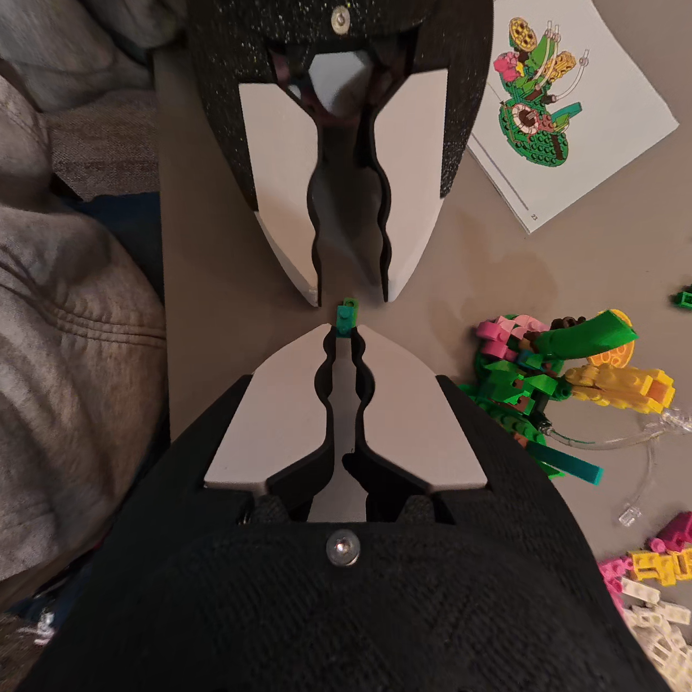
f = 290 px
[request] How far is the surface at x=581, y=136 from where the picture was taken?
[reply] I'd estimate 18.2 centimeters.
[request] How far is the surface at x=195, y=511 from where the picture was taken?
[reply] I'd estimate 5.9 centimeters.
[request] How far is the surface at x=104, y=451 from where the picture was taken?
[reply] I'd estimate 19.5 centimeters.
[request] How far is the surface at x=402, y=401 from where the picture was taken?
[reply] I'd estimate 8.5 centimeters.
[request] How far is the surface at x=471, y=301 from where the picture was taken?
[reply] I'd estimate 17.2 centimeters.
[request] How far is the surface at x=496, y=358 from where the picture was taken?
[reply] I'd estimate 16.3 centimeters.
